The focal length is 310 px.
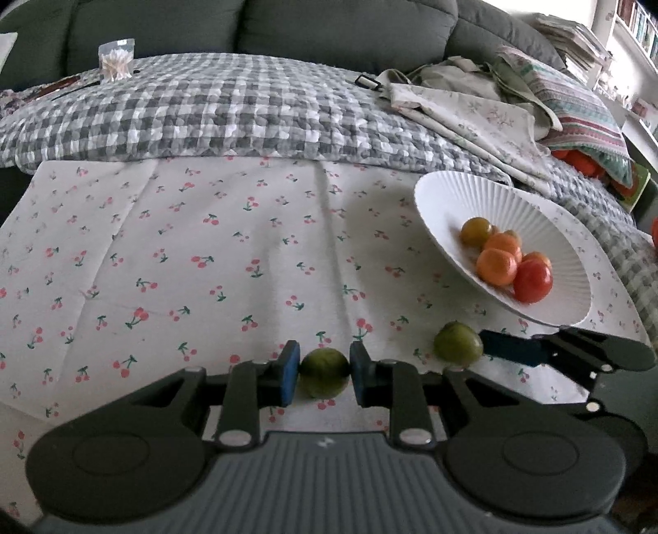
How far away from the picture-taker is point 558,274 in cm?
26.0

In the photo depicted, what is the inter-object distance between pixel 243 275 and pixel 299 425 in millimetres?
115

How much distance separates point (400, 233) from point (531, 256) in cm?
13.0

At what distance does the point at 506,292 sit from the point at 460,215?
0.111 metres

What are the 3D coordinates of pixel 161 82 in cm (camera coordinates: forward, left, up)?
(32.0, 23.0, 27.0)

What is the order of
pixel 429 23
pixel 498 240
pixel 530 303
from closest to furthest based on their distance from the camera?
pixel 530 303 < pixel 498 240 < pixel 429 23

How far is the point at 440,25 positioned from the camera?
613mm

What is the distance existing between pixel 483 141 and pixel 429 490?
48.4 centimetres

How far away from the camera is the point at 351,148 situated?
0.342 metres

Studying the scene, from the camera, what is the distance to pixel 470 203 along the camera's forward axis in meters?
0.312

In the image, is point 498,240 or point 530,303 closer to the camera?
point 530,303

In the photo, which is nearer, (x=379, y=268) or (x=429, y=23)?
(x=379, y=268)

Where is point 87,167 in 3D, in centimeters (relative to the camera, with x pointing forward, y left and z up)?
(27.2, 28.9, 13.2)

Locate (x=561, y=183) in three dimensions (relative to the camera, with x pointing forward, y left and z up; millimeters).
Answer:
(439, -454, 178)

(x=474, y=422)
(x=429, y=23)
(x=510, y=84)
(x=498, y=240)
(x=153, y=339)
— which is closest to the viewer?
(x=474, y=422)

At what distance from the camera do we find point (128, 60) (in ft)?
1.195

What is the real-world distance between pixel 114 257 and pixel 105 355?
0.090 meters

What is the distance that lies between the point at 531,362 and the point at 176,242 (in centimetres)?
28.4

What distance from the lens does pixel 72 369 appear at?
5.48 inches

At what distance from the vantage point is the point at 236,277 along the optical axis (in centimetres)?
21.6

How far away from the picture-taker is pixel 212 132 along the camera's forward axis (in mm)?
308

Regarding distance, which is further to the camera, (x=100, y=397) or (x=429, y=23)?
(x=429, y=23)

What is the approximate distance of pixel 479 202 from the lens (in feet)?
1.035
